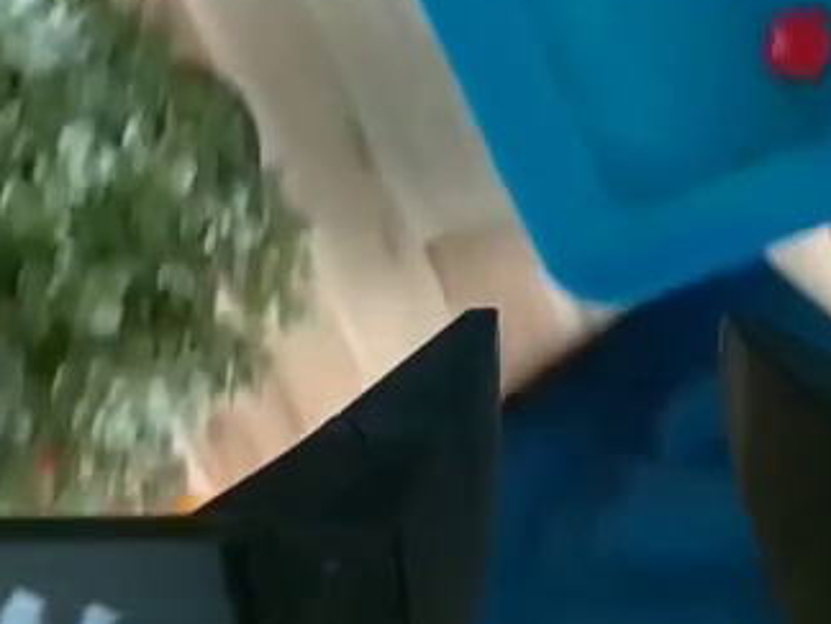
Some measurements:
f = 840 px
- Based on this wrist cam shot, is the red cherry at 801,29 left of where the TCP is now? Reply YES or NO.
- NO
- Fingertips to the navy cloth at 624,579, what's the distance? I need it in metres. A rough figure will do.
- about 0.23 metres
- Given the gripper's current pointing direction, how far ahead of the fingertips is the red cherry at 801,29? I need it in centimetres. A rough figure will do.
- about 16 centimetres
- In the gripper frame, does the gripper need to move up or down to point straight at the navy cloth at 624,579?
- down
